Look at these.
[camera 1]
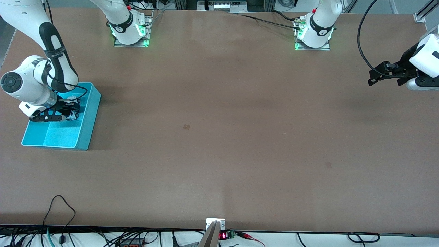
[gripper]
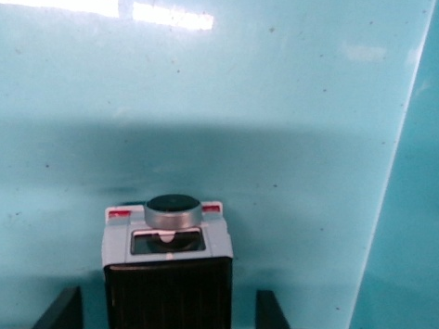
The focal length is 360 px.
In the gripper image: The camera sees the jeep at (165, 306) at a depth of 122 millimeters.
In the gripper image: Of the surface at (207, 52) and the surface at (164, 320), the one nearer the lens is the surface at (164, 320).
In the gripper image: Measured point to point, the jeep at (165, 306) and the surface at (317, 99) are 111 millimeters apart.
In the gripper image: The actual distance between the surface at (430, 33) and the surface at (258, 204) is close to 109 millimeters.
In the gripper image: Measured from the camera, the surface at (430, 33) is 168 millimeters away.
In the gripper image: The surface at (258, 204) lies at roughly 174 millimeters from the camera.
